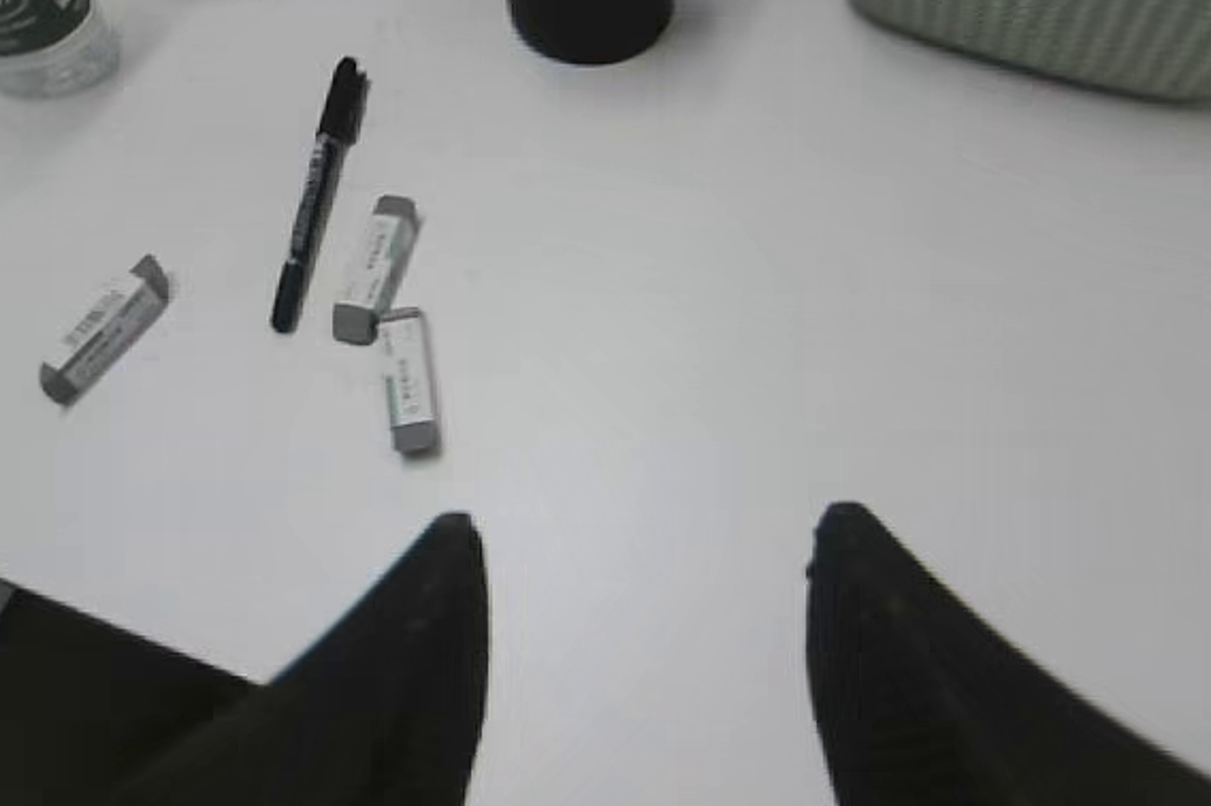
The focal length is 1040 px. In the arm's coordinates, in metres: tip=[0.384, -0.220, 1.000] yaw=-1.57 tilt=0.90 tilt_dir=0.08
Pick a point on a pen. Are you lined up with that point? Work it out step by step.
Pen: at (312, 190)
Spot straight below the gripper: (707, 786)
Error right in the image ≈ -0.147 m
Error up in the image ≈ 0.221 m
Image right, in the arm's axes = (cos(yaw), sin(yaw)) = (cos(-1.57), sin(-1.57)) = (0.001, -1.000)
Image up, in the arm's axes = (-sin(yaw), cos(yaw)) = (1.000, 0.001)
Move = error right × image right + error up × image up = -0.147 × (0.001, -1.000) + 0.221 × (1.000, 0.001) = (0.221, 0.147) m
Target = tip + move = (0.384, -0.220) + (0.221, 0.147) = (0.605, -0.073) m
Length of the move = √(0.221² + 0.147²) = 0.265 m
Lined up (within 0.02 m)? 0.265 ≥ 0.02, so no
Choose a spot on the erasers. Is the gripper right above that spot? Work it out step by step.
Erasers: at (406, 382)
Spot straight below the gripper: (707, 786)
Error right in the image ≈ -0.101 m
Error up in the image ≈ 0.133 m
Image right, in the arm's axes = (cos(yaw), sin(yaw)) = (cos(-1.57), sin(-1.57)) = (0.001, -1.000)
Image up, in the arm's axes = (-sin(yaw), cos(yaw)) = (1.000, 0.001)
Move = error right × image right + error up × image up = -0.101 × (0.001, -1.000) + 0.133 × (1.000, 0.001) = (0.133, 0.101) m
Target = tip + move = (0.384, -0.220) + (0.133, 0.101) = (0.517, -0.119) m
Length of the move = √(0.133² + 0.101²) = 0.167 m
Lined up (within 0.02 m)? 0.167 ≥ 0.02, so no
